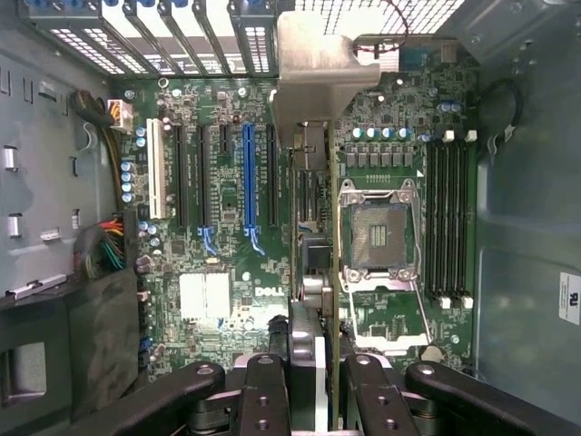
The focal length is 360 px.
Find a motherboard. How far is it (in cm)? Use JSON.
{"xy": [229, 211], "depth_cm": 32.2}
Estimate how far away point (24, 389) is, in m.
0.20
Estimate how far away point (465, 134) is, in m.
0.31
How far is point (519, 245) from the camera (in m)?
0.27
